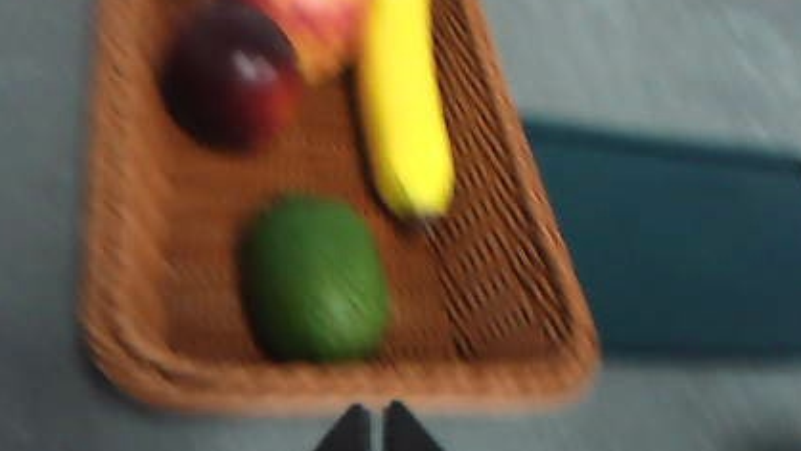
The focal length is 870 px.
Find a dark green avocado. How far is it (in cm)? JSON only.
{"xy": [317, 281], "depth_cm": 32.1}
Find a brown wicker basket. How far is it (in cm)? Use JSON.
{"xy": [133, 336], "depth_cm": 27.8}
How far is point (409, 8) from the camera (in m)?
0.435
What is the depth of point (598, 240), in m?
0.477
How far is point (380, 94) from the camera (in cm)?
41.9
